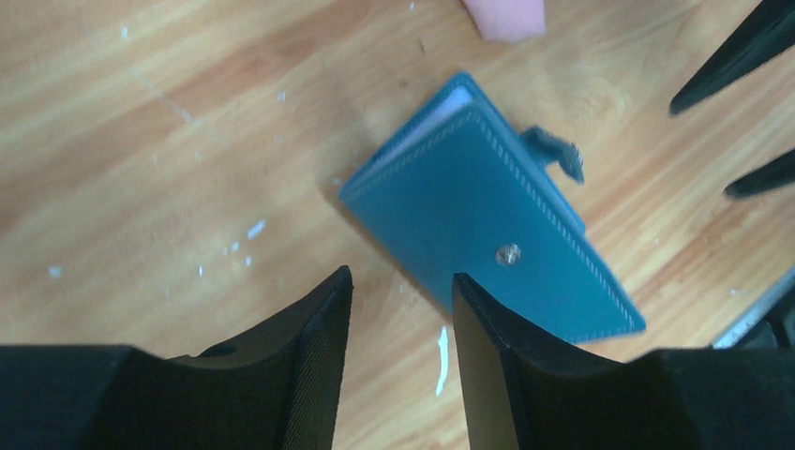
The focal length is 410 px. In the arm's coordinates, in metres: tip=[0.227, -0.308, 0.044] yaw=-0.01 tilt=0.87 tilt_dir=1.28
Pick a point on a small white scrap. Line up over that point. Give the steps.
Small white scrap: at (442, 337)
Where the gripper would land: (380, 266)
Gap right in the picture ≈ 0.032 m
Gap up in the picture ≈ -0.036 m
Picture right, in the arm's axes = (cos(yaw), sin(yaw)) = (cos(-0.01), sin(-0.01)) = (1.000, -0.010)
Picture up, in the arm's axes = (-sin(yaw), cos(yaw)) = (0.010, 1.000)
Move = gap right × picture right + gap up × picture up = 0.032 × (1.000, -0.010) + (-0.036) × (0.010, 1.000) = (0.032, -0.036) m
Target = tip + move = (0.227, -0.308) + (0.032, -0.036) = (0.259, -0.344) m
Length of the move = √(0.032² + (-0.036)²) = 0.048 m
Already lined up (within 0.02 m)? 0.048 ≥ 0.02, so no
